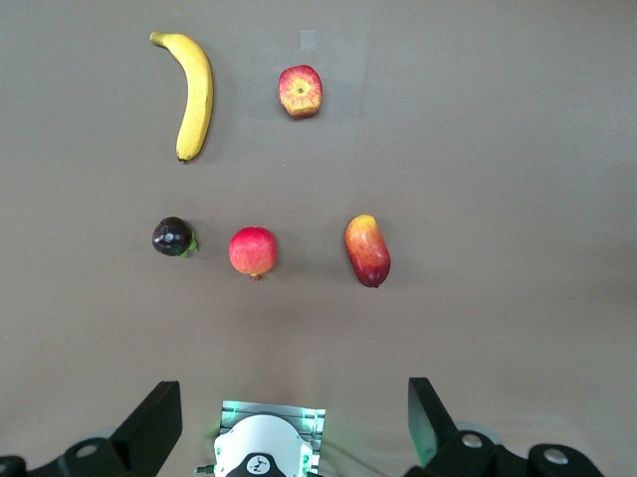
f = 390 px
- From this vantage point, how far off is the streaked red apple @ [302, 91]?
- About 549 millimeters.
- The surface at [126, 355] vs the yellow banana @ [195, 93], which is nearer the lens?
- The yellow banana @ [195, 93] is the nearer one.
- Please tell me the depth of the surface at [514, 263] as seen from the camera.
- 679 millimeters, roughly.
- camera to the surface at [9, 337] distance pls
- The camera is 694 millimeters from the surface at [9, 337].
